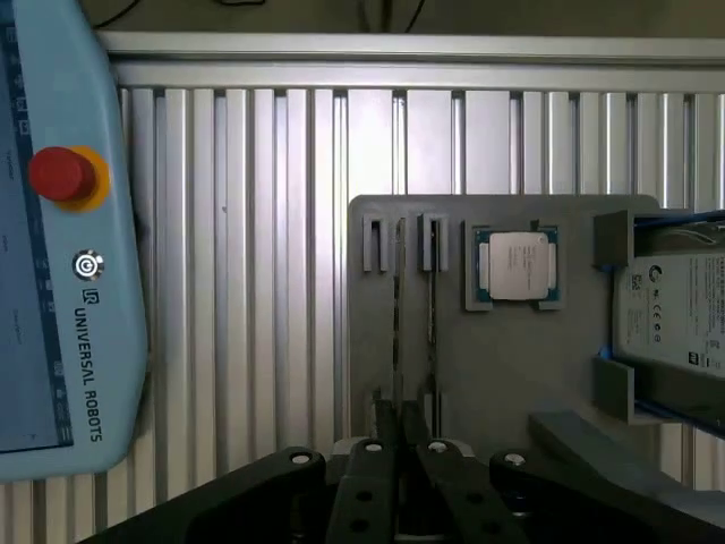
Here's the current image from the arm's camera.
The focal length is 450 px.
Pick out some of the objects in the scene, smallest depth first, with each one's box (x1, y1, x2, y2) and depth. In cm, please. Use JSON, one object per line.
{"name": "computer processor chip", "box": [478, 231, 556, 300], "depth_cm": 27.9}
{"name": "gray plastic fixture tray", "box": [347, 196, 659, 457], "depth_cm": 29.2}

